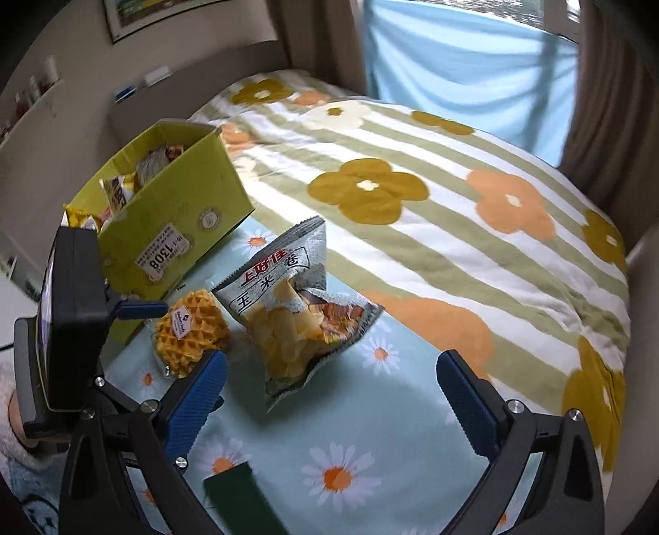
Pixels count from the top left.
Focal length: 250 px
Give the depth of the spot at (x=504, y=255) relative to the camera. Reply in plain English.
Depth: 44.8 cm.
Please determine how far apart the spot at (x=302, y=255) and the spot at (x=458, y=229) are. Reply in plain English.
Estimated: 44.5 cm.
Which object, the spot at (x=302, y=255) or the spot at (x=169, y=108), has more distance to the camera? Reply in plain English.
The spot at (x=169, y=108) lies farther out.
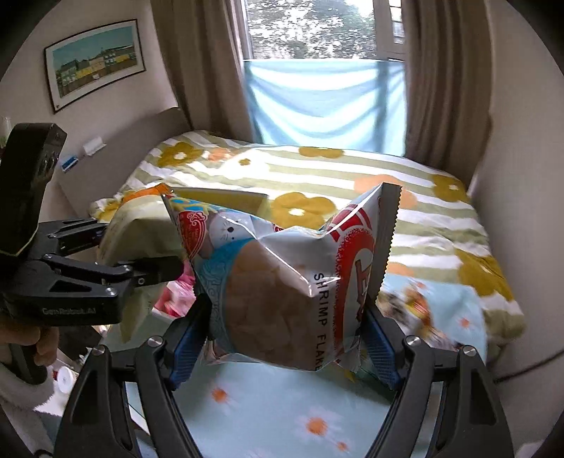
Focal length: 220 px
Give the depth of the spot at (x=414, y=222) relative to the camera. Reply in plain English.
Depth: 71.3 cm.
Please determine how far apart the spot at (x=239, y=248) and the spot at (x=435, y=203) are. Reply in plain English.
Estimated: 98.1 cm.
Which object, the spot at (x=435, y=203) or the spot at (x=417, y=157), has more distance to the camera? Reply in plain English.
The spot at (x=417, y=157) lies farther out.
